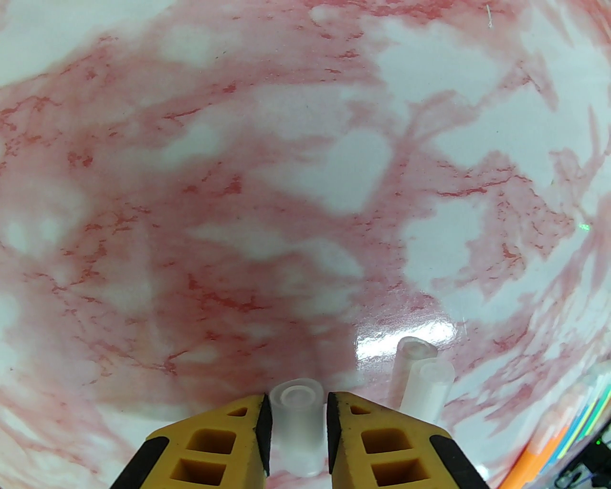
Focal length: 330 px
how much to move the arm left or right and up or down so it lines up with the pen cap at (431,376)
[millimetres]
right: 49, then up: 4
